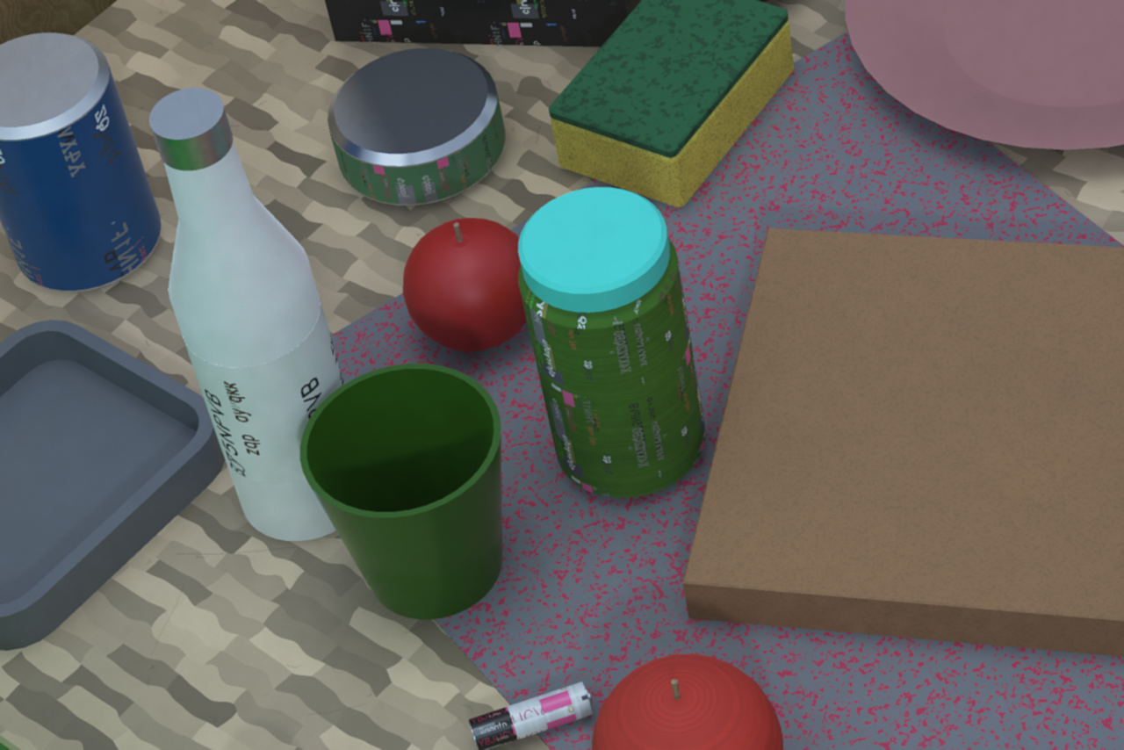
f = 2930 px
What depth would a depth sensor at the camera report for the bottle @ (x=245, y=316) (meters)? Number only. 1.20
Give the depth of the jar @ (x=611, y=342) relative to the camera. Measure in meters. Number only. 1.21
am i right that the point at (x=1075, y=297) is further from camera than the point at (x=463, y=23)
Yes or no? no
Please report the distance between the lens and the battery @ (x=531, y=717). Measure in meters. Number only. 1.20
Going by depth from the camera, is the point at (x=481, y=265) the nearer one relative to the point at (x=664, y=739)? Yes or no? no
